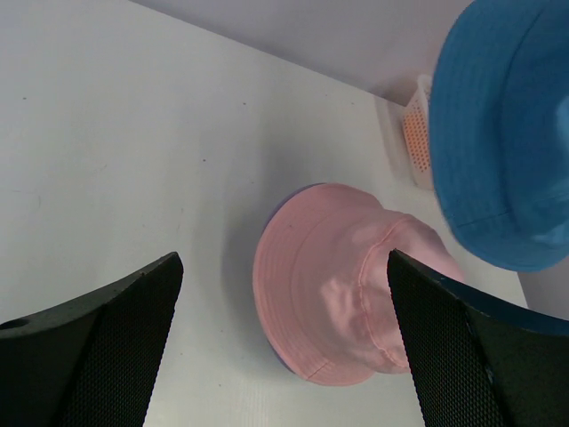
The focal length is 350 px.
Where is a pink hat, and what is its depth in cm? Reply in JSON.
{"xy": [323, 295], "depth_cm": 31.6}
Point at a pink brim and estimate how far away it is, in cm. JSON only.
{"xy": [313, 205], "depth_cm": 39.3}
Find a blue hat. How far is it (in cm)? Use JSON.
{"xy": [499, 111], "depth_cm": 25.4}
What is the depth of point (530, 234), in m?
0.256
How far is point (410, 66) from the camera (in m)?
0.762
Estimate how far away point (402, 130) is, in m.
0.819
